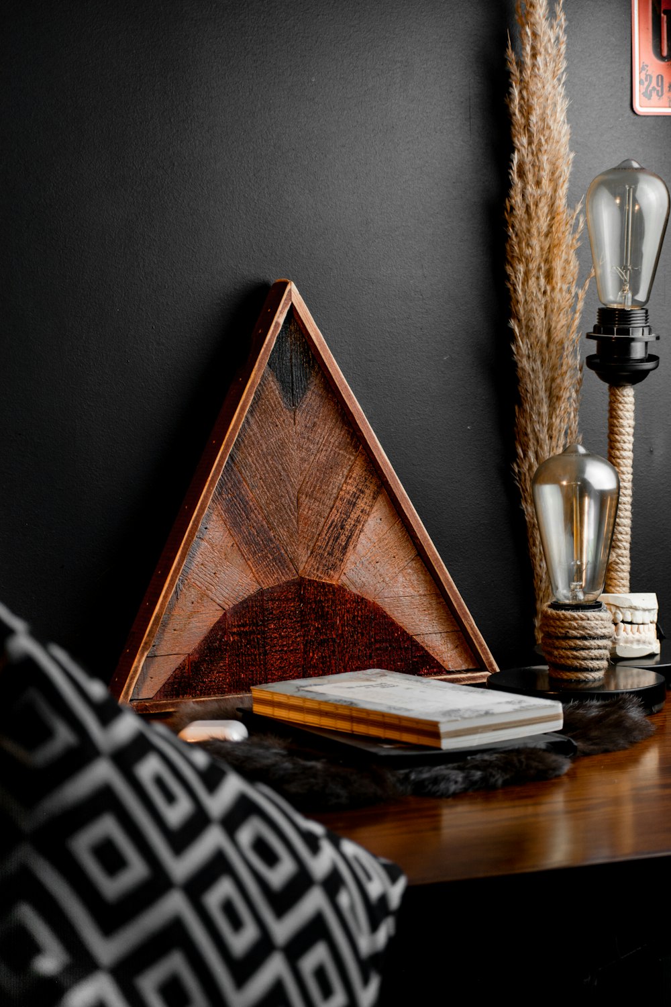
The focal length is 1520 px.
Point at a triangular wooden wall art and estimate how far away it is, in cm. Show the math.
Pixel: (295, 546)
Edges: (280, 679), (292, 283)
Apparent size = √((292 − 280)² + (679 − 283)²) = 396 px
Actual size ≈ 32.3 cm
Distance from the camera = focal length × actual size ÷ apparent size = 1520 × 32.3 ÷ 396 = 124.0 cm
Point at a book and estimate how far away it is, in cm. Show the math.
Pixel: (395, 750)
Edges: (251, 735), (574, 753)
Apparent size = √((574 − 251)² + (753 − 735)²) = 324 px
Actual size ≈ 21.0 cm
Distance from the camera = focal length × actual size ÷ apparent size = 1520 × 21.0 ÷ 324 = 98.5 cm
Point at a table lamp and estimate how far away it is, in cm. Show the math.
Pixel: (576, 559)
Edges: (576, 444), (578, 680)
Apparent size = √((578 − 576)² + (680 − 444)²) = 236 px
Actual size ≈ 17.8 cm
Distance from the camera = focal length × actual size ÷ apparent size = 1520 × 17.8 ÷ 236 = 114.6 cm
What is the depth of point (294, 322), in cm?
124.1
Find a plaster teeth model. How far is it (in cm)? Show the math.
Pixel: (633, 624)
Edges: (628, 594), (639, 656)
Apparent size = √((639 − 628)² + (656 − 594)²) = 63 px
Actual size ≈ 4.9 cm
Distance from the camera = focal length × actual size ÷ apparent size = 1520 × 4.9 ÷ 63 = 118.2 cm
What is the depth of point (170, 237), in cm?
122.7
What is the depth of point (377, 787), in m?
0.929
